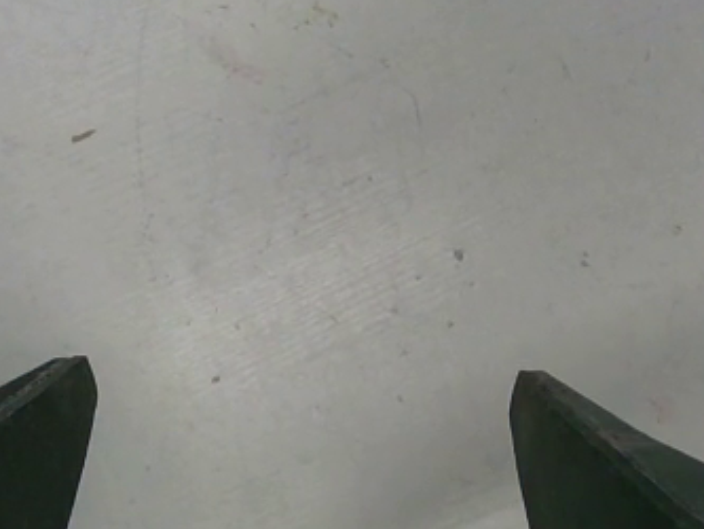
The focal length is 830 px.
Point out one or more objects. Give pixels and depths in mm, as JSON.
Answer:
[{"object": "table", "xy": [352, 89], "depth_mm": 381}]

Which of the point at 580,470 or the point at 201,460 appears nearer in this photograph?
the point at 580,470

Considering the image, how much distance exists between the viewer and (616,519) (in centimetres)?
9.7

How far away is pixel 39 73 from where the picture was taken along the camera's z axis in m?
0.396

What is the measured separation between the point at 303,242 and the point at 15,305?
0.460 ft

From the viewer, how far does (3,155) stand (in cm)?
39.4

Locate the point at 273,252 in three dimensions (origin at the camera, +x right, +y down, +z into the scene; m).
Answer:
(-0.036, -0.005, 0.378)

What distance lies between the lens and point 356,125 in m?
0.380

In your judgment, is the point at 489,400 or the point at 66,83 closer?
the point at 489,400

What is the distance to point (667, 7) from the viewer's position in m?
0.371

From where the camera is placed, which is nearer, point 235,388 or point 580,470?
point 580,470

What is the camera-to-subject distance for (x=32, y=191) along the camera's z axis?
1.284ft

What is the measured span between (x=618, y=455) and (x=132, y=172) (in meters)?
0.325

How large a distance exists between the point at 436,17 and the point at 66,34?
176 mm

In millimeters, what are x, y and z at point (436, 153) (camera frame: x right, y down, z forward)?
(38, -49, 375)

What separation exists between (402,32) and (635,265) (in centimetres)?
14.6

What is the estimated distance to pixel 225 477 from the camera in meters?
0.371

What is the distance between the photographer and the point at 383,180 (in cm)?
37.6
